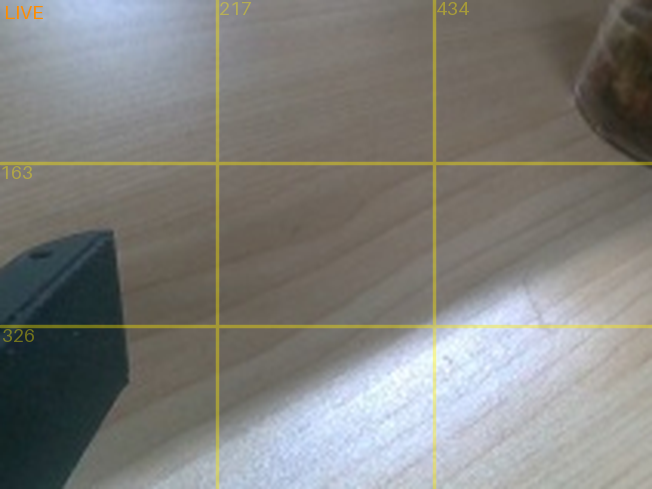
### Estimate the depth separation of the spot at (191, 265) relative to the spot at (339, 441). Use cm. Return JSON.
{"answer_cm": 2.9}

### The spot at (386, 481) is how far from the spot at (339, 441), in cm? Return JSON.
{"answer_cm": 1.2}

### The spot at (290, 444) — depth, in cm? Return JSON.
{"answer_cm": 13.5}

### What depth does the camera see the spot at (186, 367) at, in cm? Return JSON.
{"answer_cm": 14.5}

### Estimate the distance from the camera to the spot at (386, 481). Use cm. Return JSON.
{"answer_cm": 13.1}

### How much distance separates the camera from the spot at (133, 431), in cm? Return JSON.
{"answer_cm": 13.5}

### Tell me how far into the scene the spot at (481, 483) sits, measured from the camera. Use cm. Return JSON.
{"answer_cm": 13.3}

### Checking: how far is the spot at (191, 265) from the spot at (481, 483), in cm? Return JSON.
{"answer_cm": 8.3}

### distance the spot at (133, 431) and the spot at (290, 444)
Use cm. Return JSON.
{"answer_cm": 3.1}

